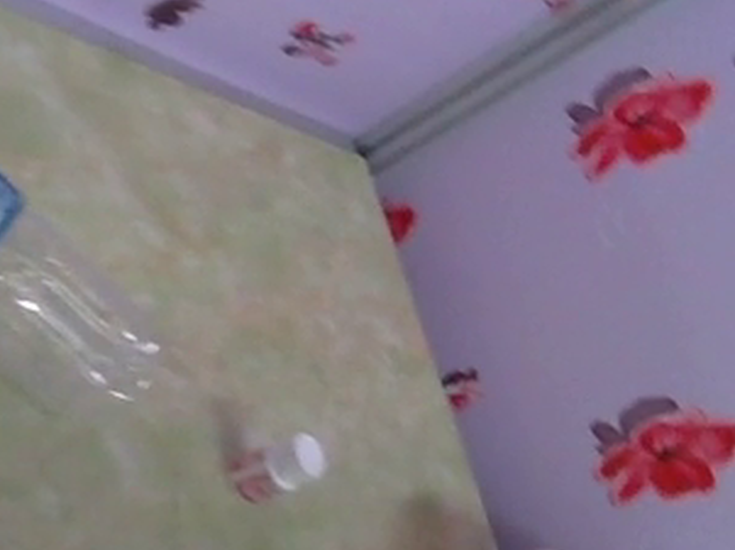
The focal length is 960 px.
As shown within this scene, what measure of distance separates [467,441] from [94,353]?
0.465 metres

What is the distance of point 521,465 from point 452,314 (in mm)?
152

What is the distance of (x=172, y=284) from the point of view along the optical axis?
0.580 meters

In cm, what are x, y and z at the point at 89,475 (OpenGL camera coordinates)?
(-13.7, -9.9, -45.6)

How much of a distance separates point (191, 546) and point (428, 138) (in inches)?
21.21

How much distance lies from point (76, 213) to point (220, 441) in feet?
0.508

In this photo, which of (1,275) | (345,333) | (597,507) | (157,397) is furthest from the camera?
(597,507)

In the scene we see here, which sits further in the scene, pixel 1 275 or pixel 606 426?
pixel 606 426

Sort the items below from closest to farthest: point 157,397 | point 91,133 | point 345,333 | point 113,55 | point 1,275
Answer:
point 1,275, point 157,397, point 91,133, point 113,55, point 345,333

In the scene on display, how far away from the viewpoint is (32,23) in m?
0.580

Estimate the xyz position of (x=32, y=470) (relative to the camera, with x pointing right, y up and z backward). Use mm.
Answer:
(-156, -91, -428)

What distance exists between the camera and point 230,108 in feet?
2.424

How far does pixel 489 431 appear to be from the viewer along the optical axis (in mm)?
871

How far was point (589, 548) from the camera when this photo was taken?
0.811 meters

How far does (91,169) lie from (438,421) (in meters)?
0.368

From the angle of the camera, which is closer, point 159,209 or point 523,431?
point 159,209

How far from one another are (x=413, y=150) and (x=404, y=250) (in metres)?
0.095

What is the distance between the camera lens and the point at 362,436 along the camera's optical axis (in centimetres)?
68.6

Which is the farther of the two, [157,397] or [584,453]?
[584,453]

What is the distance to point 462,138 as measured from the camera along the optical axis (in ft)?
3.033

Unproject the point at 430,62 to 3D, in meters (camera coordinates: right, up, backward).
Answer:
(0.053, 0.183, -0.869)

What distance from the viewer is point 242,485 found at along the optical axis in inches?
21.21

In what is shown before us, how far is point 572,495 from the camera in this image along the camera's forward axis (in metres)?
0.826
